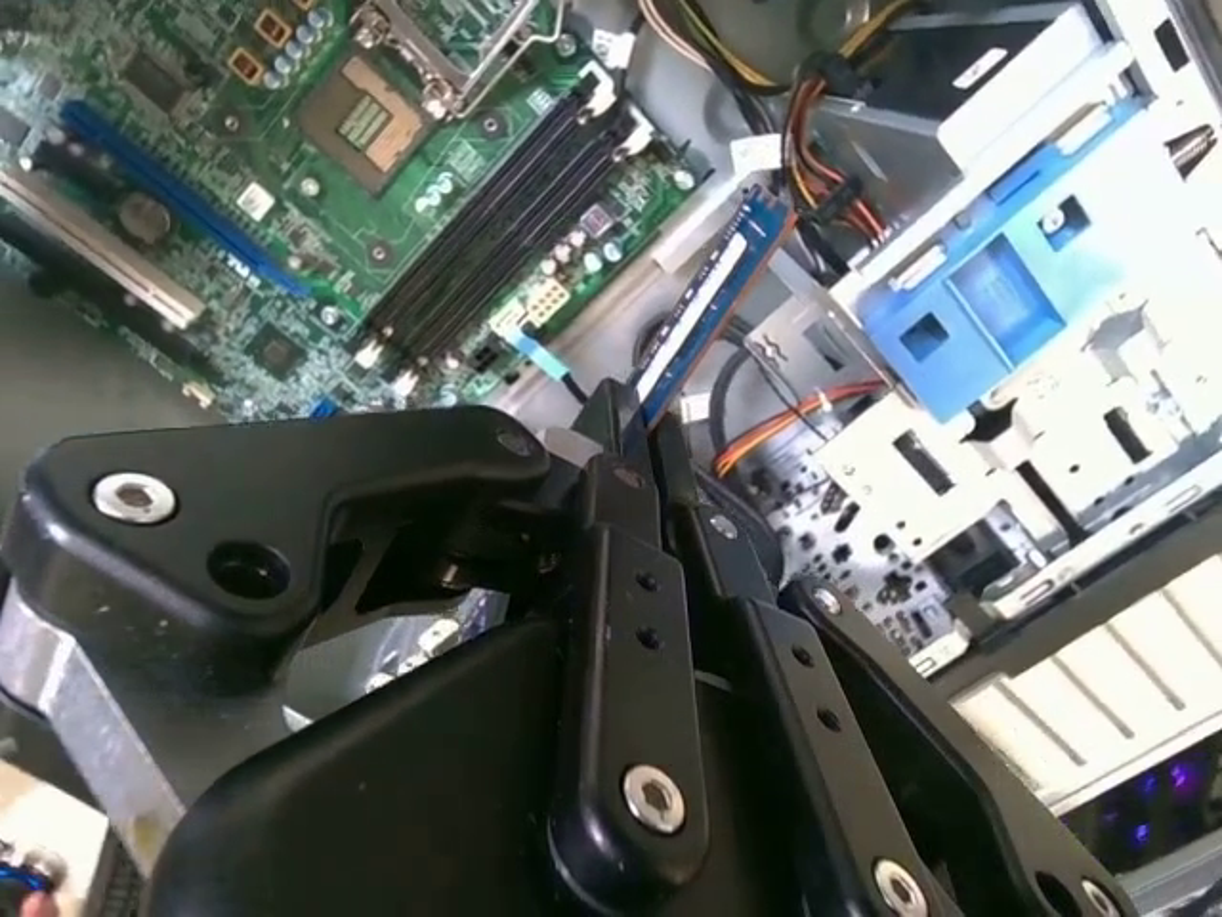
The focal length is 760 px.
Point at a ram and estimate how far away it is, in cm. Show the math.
Pixel: (703, 308)
Edge pixels: (638, 403), (776, 197)
Apparent size = √((776 − 638)² + (403 − 197)²) = 248 px
True size ≈ 4.7 cm
Distance = focal length × true size / apparent size = 760 × 4.7 / 248 = 14.4 cm
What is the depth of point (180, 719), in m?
0.063
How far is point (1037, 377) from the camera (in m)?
0.224
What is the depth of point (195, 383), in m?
0.362
